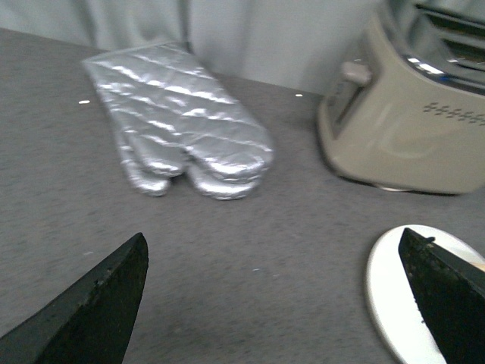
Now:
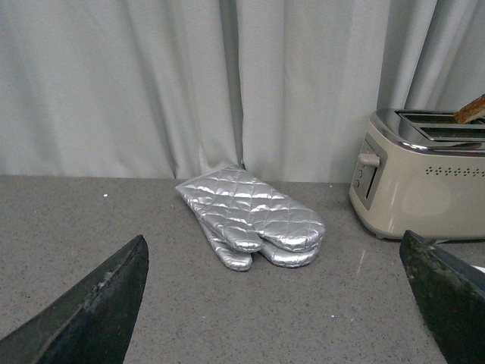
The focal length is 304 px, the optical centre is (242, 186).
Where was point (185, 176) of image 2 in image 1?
[106, 44]
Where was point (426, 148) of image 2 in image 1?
[439, 73]
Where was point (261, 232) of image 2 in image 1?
[189, 148]
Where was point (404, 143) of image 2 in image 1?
[410, 59]
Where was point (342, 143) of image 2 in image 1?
[327, 40]
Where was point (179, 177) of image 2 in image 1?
[99, 44]
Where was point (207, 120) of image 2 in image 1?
out of view
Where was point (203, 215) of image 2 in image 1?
[112, 111]
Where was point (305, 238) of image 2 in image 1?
[243, 167]
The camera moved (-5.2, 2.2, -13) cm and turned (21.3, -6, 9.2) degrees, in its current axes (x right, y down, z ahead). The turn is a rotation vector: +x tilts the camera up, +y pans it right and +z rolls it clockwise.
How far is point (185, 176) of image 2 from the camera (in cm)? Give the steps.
Match in image 1: (106, 44)
Lens distortion: small
With the camera's turn undone = (106, 44) rotated by (-21.3, 6, -9.2) degrees = (142, 186)
Shift in x = 142 − 185 = -43 px
Pixels from centre = 142 − 242 = -100 px
Depth = (focal length × move right − pixels from centre × move ahead) ÷ shift = (304 × (-5.2) − (-100) × (-13)) ÷ (-43) = (-1580.8 − 1300) ÷ (-43) = -2880.8 ÷ (-43) = 67.0 cm
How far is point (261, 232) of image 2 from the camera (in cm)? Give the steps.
Match in image 1: (189, 148)
Lens distortion: small
With the camera's turn undone = (189, 148) rotated by (-21.3, 6, -9.2) degrees = (224, 269)
Shift in x = 224 − 261 = -37 px
Pixels from centre = 224 − 242 = -18 px
Depth = (focal length × move right − pixels from centre × move ahead) ÷ shift = (304 × (-5.2) − (-18) × (-13)) ÷ (-37) = (-1580.8 − 234) ÷ (-37) = -1814.8 ÷ (-37) = 49.0 cm
